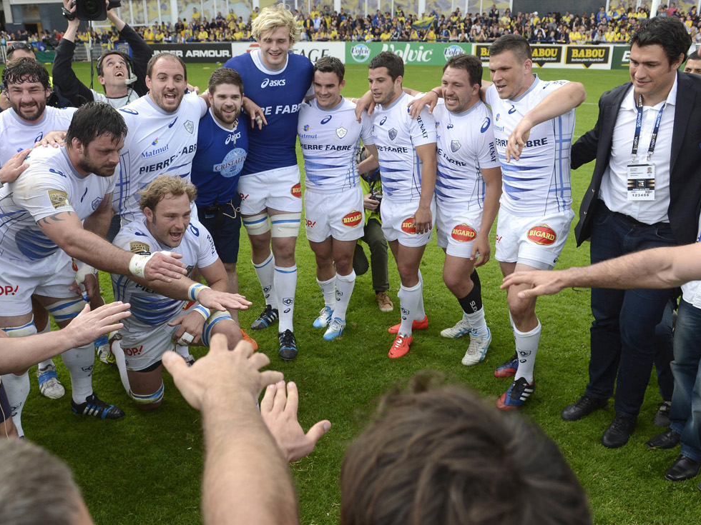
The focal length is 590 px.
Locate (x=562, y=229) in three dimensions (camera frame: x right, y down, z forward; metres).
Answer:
(1.66, -0.26, 4.73)

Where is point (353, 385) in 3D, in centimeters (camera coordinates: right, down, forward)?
(2, 106, 510)

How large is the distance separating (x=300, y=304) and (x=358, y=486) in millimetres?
5697

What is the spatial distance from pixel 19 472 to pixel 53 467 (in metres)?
0.08

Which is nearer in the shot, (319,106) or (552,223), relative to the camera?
(552,223)

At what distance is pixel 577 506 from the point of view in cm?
108

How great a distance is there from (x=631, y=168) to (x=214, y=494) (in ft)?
12.1

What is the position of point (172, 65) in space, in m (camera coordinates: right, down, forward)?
(-1.51, -1.66, 4.94)

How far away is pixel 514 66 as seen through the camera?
15.1ft

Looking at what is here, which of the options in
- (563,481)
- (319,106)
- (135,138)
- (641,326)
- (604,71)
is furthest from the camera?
(604,71)

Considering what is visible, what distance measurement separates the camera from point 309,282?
24.3ft

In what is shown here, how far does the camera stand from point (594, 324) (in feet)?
14.7

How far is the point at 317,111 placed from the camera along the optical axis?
5.80 metres

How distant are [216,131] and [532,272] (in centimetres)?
345

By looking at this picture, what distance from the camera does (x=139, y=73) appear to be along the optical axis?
6.68 m

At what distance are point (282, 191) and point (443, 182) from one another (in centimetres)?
157

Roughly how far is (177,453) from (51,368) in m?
1.64

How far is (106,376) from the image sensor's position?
5.30 metres

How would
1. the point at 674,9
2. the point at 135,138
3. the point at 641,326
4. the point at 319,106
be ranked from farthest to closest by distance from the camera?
1. the point at 674,9
2. the point at 319,106
3. the point at 135,138
4. the point at 641,326

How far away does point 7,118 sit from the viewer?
4909 millimetres

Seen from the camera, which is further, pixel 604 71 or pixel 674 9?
pixel 674 9

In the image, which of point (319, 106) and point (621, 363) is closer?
point (621, 363)

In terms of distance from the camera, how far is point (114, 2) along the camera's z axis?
5.85m
